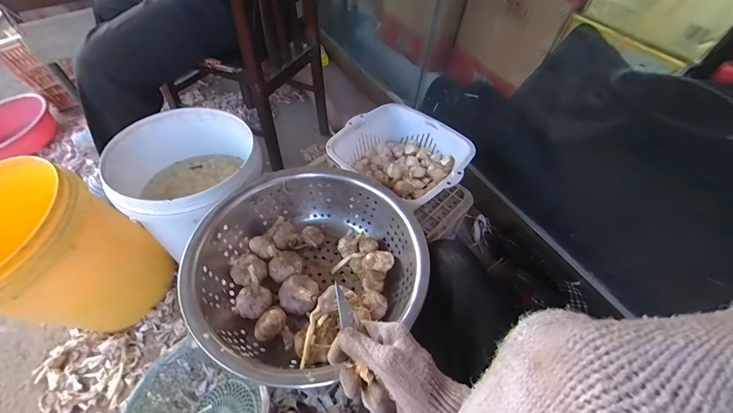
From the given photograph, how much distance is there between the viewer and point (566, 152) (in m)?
0.778

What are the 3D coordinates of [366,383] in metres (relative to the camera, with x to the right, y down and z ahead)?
(-0.001, 0.181, 0.326)

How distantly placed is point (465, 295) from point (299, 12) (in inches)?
40.35

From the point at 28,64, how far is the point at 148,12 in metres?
1.116

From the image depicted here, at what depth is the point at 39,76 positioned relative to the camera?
1.393 m

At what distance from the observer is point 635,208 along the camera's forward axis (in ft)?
2.099

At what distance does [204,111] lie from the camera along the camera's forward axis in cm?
82.6

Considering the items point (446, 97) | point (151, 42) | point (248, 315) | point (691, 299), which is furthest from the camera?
point (446, 97)

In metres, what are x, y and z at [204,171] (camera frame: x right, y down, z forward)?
(-0.454, -0.098, 0.891)

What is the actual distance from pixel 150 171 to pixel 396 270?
0.651 meters

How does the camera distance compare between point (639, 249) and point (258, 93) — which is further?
point (258, 93)

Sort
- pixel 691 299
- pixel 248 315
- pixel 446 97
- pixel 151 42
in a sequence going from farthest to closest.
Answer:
pixel 446 97 > pixel 151 42 > pixel 691 299 > pixel 248 315

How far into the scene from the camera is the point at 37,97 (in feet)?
4.733

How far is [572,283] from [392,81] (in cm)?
94.3

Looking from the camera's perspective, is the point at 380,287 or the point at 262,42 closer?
the point at 380,287

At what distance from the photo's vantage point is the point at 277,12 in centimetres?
88.5

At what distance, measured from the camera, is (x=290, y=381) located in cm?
37.7

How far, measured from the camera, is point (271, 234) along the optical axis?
58.7cm

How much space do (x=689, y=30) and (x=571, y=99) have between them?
25.5 centimetres

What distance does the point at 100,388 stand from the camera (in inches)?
30.64

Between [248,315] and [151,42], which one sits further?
[151,42]

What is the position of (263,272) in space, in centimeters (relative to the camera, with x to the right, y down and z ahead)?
(-17.8, 11.4, 55.2)

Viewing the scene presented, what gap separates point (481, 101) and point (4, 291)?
1.111m
